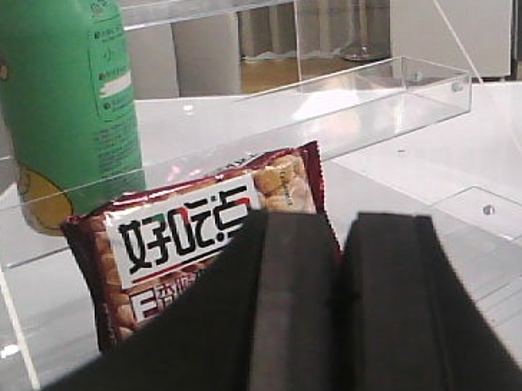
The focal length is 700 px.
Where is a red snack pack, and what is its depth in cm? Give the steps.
Location: (144, 245)
Edge pixels: (87, 283), (321, 185)
Span in pixels = √((321 - 87)² + (283 - 185)²) = 254 px
Actual span ≈ 13.3 cm
Distance = focal length × actual span / span in pixels = 700 × 13.3 / 254 = 36.7 cm
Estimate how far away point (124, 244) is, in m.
0.34
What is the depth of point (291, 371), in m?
0.08
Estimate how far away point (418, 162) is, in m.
0.70
